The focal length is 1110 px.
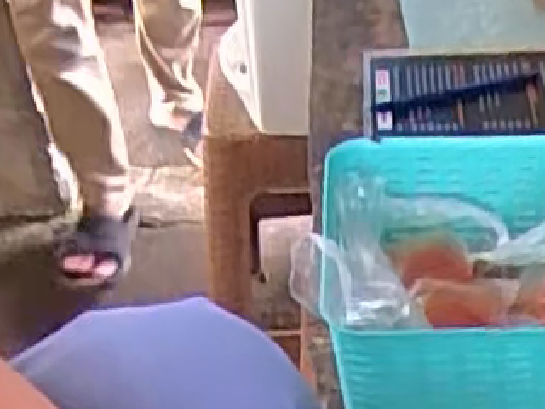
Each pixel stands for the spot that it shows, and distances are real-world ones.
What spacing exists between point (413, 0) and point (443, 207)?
0.464 m

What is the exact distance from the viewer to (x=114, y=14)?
249.7 cm

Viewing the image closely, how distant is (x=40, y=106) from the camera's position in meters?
1.872

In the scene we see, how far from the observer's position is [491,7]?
101.6cm

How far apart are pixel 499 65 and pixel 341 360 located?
486 millimetres

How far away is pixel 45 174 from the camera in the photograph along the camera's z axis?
1985 mm

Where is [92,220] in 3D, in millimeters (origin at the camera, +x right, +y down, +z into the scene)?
(-306, 29, 1927)

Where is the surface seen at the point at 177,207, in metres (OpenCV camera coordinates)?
(-0.177, 0.006, 2.116)

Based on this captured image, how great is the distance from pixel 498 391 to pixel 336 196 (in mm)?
153

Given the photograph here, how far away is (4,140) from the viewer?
1.944 m

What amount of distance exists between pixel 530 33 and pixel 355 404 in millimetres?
540

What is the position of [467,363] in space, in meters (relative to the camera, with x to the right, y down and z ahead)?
(0.093, 0.076, 0.522)

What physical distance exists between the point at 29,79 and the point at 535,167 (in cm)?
131.4

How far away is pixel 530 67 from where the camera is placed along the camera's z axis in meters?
0.924

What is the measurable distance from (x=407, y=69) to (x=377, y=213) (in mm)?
388

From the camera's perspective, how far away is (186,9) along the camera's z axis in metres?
2.093

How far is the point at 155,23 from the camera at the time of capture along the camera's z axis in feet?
6.839

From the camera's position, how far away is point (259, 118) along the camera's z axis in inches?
56.67
